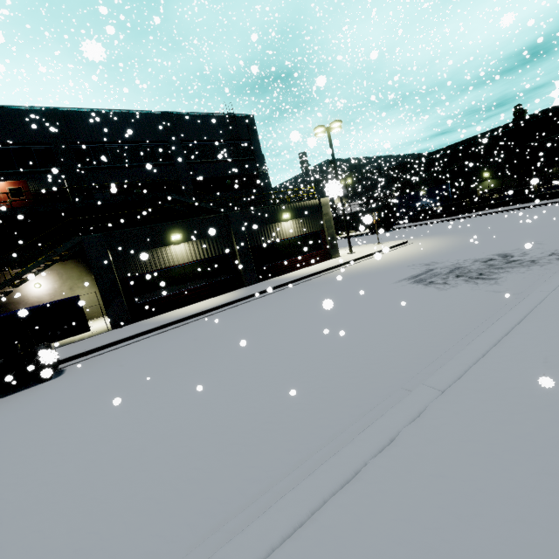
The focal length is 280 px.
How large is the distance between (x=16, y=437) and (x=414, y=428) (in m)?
8.25

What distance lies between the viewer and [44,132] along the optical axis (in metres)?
19.4

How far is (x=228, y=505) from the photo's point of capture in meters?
3.39

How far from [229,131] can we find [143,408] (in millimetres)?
26670

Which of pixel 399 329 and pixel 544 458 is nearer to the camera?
pixel 544 458

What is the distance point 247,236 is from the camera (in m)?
19.0

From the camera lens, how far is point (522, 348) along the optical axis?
15.5 ft

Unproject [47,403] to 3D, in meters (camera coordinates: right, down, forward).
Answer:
(-6.38, 3.43, 7.70)

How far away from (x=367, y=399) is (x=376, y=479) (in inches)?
71.5

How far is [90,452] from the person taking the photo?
5.09m

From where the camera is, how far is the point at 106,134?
21.4 m

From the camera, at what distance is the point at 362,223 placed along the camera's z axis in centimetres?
4325

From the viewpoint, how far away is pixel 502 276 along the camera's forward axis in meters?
9.47

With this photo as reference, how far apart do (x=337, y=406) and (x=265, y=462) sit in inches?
58.8

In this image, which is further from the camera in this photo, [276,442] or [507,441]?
[276,442]

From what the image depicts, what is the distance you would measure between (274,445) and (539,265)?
11.0m

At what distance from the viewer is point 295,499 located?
116 inches

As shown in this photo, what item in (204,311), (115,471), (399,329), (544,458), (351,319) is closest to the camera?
(544,458)

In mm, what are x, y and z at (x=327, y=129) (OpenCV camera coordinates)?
(3691, -11615, 21672)

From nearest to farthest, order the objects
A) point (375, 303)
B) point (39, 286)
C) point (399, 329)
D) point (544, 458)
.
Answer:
point (544, 458) → point (399, 329) → point (375, 303) → point (39, 286)

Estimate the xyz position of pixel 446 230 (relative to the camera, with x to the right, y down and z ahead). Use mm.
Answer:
(15737, -4643, 26297)

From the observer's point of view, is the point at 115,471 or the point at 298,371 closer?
the point at 115,471

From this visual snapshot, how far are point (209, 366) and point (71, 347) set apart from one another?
29.9 ft
